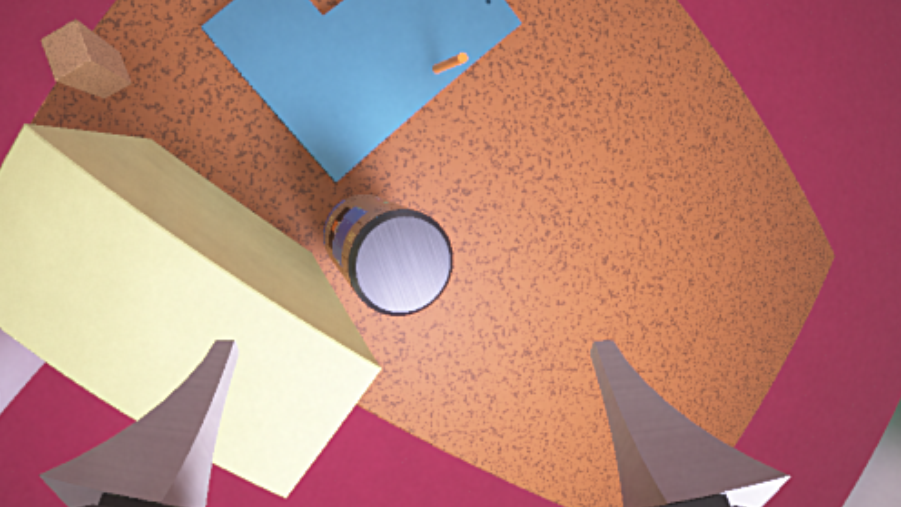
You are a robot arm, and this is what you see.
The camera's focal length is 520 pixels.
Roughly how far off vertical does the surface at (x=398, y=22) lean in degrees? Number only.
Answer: 90
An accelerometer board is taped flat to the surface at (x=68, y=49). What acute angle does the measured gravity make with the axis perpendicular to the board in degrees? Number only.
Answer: 0
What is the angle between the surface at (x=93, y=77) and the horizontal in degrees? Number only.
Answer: 90
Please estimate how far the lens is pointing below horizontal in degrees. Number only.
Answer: 66
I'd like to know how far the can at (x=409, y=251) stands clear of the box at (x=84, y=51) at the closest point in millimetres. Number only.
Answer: 189
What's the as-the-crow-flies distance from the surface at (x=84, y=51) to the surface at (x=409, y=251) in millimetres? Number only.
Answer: 227
